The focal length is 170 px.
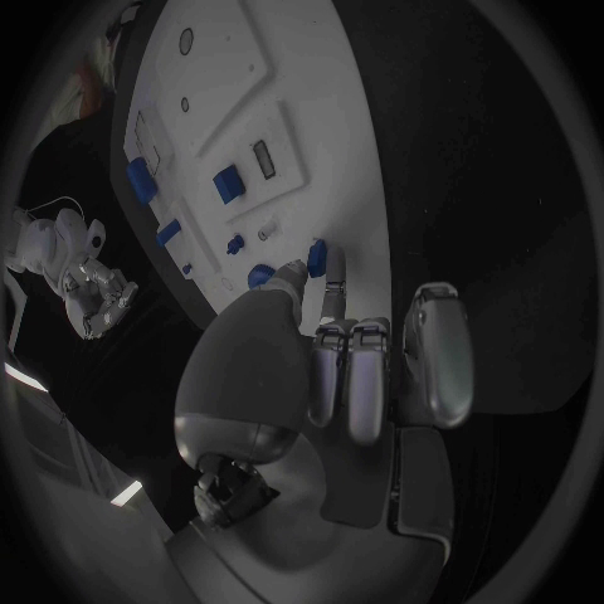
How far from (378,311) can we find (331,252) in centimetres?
7.4

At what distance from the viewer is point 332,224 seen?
5.15 inches

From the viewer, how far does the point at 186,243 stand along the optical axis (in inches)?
8.89

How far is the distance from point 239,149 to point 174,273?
1.446 ft

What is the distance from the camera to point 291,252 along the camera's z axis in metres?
0.168

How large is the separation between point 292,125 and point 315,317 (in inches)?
6.60

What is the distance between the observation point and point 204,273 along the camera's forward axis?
260mm

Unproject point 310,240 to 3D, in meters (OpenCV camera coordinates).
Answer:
(0.005, -0.045, 0.150)

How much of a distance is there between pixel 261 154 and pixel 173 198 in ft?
0.638

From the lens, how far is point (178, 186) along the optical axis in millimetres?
176

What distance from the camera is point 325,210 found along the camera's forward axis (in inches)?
4.97

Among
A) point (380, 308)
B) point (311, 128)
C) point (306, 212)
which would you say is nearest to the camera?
point (311, 128)

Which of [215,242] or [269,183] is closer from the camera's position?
[269,183]

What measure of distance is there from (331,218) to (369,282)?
0.058 meters

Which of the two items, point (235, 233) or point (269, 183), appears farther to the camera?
point (235, 233)

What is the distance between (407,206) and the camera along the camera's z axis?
10.0cm

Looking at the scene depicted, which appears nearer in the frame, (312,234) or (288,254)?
(312,234)

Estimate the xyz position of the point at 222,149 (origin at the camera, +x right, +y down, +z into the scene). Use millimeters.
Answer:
(-77, -114, 122)

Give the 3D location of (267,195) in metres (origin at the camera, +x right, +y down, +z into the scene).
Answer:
(-0.031, -0.071, 0.129)

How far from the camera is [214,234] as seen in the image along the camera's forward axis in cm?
20.5

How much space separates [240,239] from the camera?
185mm

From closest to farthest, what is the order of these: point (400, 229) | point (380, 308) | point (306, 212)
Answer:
point (400, 229)
point (306, 212)
point (380, 308)
